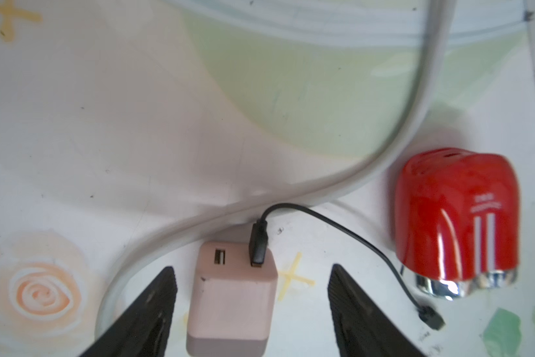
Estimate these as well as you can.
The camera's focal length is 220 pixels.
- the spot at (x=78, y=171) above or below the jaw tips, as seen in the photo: above
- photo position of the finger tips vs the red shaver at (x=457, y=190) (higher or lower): lower
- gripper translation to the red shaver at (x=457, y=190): 0.097 meters to the right; 0.027 meters up; 0.024 meters forward
